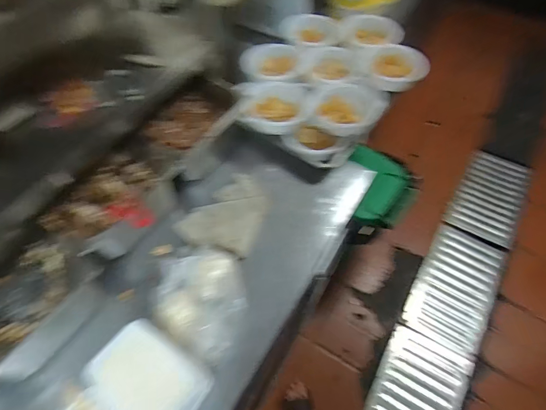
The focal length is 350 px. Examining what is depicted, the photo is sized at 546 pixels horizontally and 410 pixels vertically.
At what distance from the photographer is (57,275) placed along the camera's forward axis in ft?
2.617

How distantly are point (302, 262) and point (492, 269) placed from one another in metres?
1.222

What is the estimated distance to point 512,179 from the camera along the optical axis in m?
1.636

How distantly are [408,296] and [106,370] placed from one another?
4.541 ft

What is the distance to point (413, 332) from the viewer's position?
5.059ft

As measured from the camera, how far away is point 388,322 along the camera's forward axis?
1.506 metres

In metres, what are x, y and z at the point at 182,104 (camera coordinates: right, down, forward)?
(-0.251, -0.276, 0.979)

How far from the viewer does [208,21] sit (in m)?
1.131

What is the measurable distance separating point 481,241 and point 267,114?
4.229 feet

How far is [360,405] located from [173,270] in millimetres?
1080

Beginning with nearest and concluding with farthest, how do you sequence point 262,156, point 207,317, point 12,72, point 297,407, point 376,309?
1. point 207,317
2. point 12,72
3. point 262,156
4. point 297,407
5. point 376,309

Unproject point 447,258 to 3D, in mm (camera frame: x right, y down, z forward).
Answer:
(833, 253, 1695)

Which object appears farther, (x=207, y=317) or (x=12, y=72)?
(x=12, y=72)

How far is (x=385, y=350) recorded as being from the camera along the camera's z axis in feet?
4.977

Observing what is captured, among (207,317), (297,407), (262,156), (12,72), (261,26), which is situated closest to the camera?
(207,317)

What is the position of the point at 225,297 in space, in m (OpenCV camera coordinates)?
(-0.095, 0.185, 0.708)

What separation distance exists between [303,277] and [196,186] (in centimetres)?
38.8

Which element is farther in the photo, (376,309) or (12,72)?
(376,309)

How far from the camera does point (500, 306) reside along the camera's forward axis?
61.54 inches

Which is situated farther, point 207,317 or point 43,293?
point 43,293

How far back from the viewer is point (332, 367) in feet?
4.531

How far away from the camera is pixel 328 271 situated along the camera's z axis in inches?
34.37

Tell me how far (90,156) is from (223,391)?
0.549 m
